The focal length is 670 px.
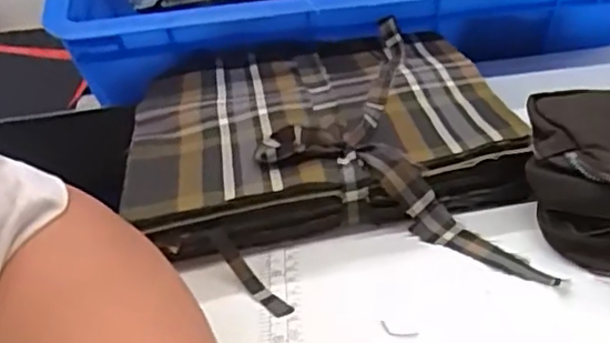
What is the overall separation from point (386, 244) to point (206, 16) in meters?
0.271

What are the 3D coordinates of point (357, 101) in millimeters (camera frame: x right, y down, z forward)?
(38, -50, 475)

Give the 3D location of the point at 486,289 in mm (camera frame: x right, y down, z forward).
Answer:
(97, 64, 354)

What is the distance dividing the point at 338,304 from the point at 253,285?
0.051 metres

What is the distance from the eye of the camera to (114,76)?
1.970 ft

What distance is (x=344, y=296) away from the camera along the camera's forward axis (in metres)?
0.367

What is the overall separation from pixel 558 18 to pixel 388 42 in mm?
177

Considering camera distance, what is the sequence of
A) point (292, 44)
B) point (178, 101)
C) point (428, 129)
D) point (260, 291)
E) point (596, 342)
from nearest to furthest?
point (596, 342), point (260, 291), point (428, 129), point (178, 101), point (292, 44)

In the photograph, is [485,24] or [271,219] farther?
[485,24]

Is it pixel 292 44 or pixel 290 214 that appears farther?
pixel 292 44

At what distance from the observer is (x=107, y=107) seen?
625 mm

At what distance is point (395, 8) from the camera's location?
0.559 m

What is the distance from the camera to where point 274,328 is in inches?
14.07

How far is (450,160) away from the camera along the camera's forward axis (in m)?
0.403

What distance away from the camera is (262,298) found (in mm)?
379

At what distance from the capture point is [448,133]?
432 mm

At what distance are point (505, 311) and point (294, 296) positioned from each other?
4.44 inches

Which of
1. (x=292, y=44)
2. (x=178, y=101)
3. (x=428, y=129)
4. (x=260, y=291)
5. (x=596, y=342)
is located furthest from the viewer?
(x=292, y=44)

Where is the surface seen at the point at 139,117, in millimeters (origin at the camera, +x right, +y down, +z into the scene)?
(-113, -39, 500)

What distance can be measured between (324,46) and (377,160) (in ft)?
0.674

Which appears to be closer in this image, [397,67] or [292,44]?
[397,67]

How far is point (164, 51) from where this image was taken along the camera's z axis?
0.584 metres

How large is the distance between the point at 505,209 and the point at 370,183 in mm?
89
